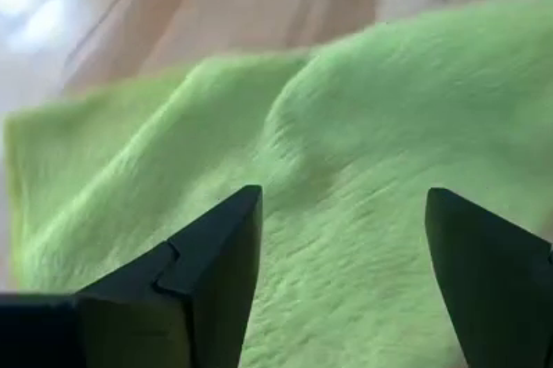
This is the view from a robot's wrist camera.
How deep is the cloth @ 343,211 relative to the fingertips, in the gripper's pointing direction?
About 9 centimeters, forward only.

